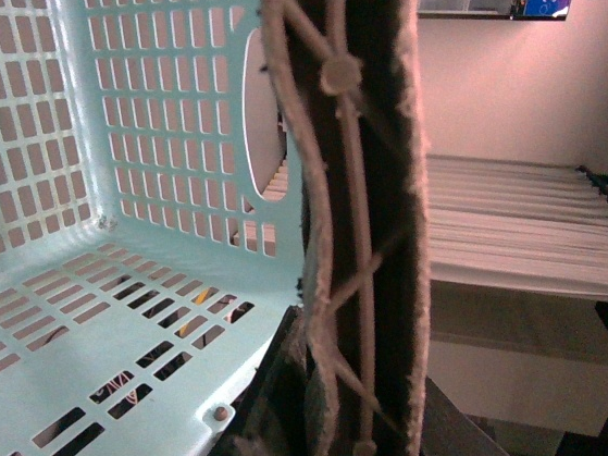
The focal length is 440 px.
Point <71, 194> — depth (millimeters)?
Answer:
Around 330 millimeters.
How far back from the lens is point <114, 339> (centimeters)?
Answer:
26.0 centimeters or so.
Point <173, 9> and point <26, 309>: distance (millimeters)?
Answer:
218 millimeters
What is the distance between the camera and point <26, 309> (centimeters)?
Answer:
Point <26, 309> sits about 27.8 centimeters away.
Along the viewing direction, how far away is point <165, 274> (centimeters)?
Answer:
About 31.7 centimeters from the camera.
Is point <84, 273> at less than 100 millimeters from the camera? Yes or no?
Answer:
no
